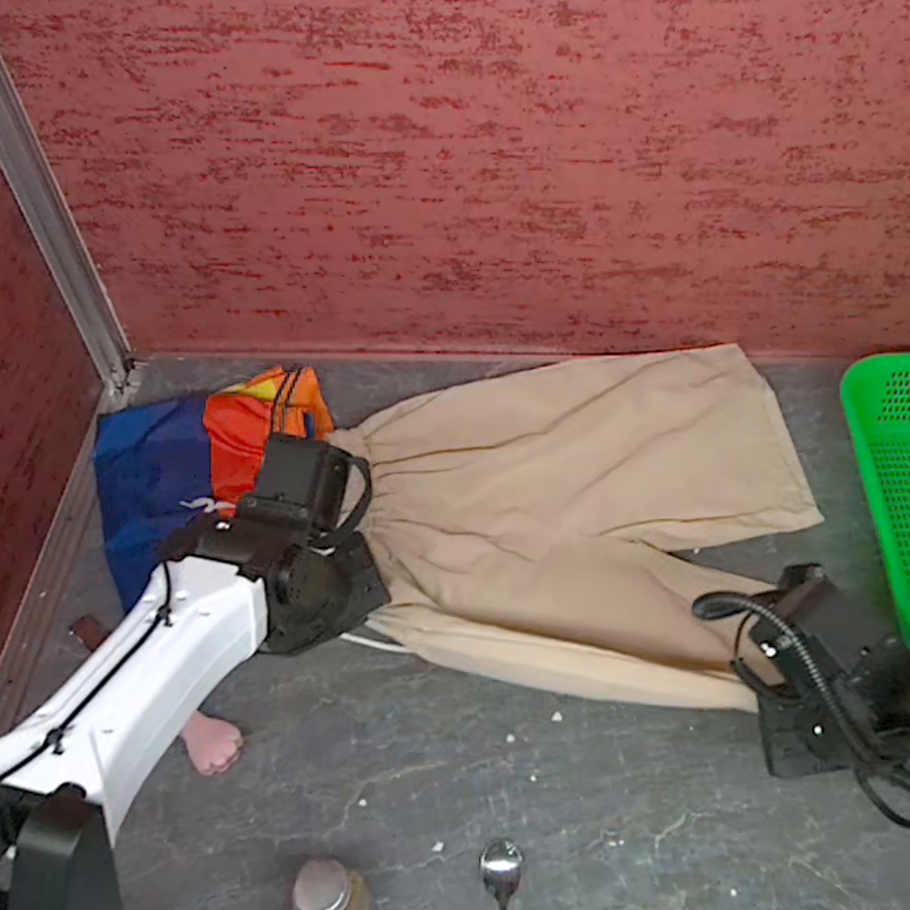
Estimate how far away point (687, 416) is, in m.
1.179
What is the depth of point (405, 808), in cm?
88.9
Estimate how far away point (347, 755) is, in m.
0.918
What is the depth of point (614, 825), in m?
0.875
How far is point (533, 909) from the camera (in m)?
0.832
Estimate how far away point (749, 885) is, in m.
0.846
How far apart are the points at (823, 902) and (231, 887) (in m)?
0.499
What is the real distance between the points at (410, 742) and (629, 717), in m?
0.206
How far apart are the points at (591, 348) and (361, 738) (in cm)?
57.8
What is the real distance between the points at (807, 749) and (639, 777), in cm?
23.6
